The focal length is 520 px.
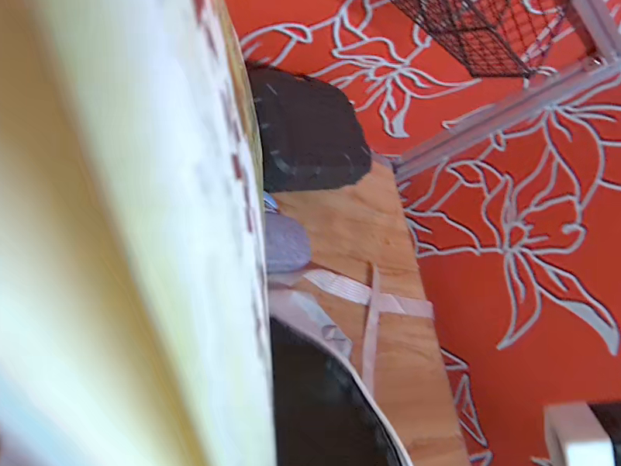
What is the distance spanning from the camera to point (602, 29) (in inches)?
30.77

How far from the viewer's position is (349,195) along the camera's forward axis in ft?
2.794

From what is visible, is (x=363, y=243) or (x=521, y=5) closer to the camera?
(x=521, y=5)

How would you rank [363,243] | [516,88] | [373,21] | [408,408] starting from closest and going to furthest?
[373,21], [408,408], [363,243], [516,88]

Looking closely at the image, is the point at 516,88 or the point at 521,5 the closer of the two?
the point at 521,5

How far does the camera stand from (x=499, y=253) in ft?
3.129

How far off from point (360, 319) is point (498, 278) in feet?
1.080

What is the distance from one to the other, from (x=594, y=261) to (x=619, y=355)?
13.3 centimetres

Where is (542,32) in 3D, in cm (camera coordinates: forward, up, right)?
(79.0, 27.6, 33.5)

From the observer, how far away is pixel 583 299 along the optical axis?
0.865m

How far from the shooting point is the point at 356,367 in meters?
0.699

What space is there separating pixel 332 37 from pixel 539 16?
0.966 ft

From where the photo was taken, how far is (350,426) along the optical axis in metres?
0.312

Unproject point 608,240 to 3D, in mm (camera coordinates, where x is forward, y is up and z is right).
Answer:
(854, -9, 454)

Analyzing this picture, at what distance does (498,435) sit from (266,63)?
2.226 feet

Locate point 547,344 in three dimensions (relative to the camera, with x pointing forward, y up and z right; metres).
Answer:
(0.887, -0.165, 0.375)

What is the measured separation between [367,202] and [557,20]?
0.368 metres

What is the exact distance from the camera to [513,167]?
3.149 ft

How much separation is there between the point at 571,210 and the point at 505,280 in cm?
15.0

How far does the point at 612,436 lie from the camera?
264 mm

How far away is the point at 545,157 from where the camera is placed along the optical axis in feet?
3.041

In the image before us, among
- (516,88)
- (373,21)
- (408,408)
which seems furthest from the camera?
(516,88)
